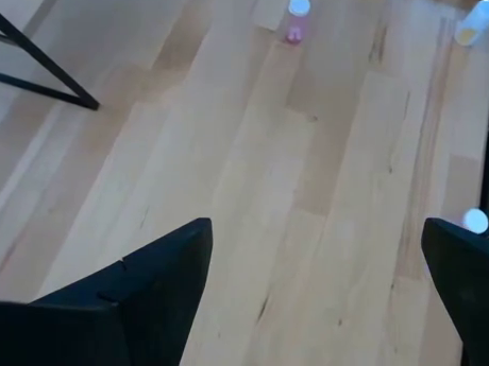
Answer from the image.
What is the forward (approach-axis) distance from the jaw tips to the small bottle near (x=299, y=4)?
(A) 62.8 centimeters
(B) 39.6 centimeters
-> (B)
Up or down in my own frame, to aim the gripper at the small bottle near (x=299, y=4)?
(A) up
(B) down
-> (A)
